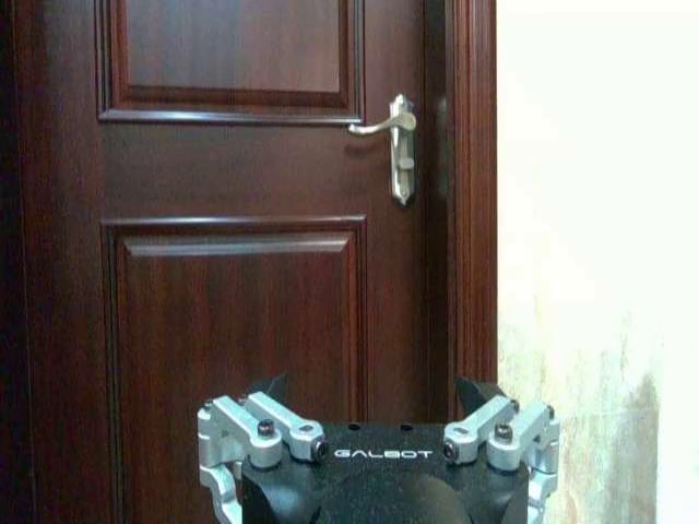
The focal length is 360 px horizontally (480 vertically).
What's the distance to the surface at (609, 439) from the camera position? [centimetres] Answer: Close to 60.1 cm.
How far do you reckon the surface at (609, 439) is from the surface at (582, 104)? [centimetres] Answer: It's about 42.5 cm.
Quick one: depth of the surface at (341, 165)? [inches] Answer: Approximately 24.9 in.
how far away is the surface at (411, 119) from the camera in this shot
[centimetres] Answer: The camera is 60.7 cm from the surface at (411, 119).
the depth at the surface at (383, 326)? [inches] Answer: Roughly 25.5 in from the viewpoint.
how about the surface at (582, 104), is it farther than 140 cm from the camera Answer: no
